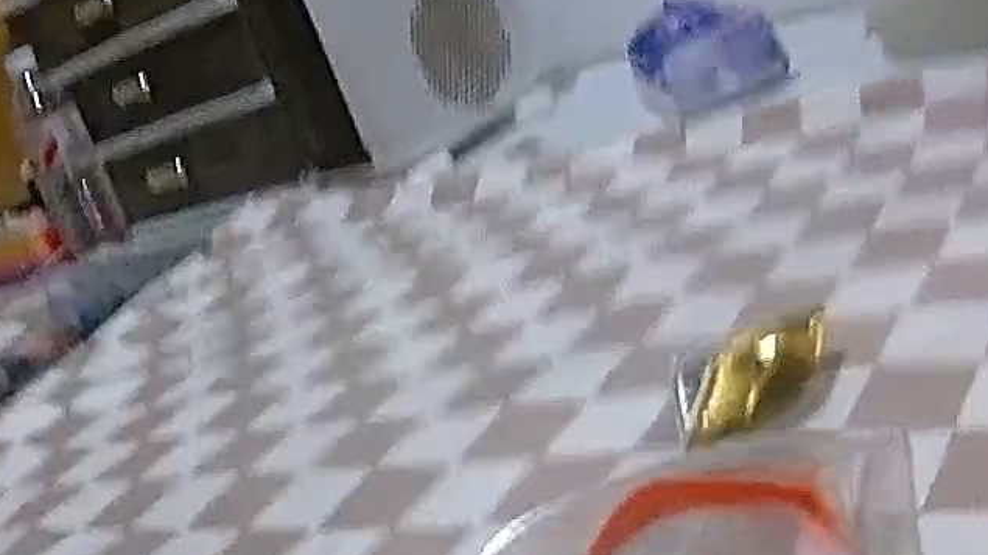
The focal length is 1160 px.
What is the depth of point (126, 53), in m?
1.03
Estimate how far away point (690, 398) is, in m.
0.38
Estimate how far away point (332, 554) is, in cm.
41.4
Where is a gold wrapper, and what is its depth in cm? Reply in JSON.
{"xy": [756, 369], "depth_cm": 36.6}
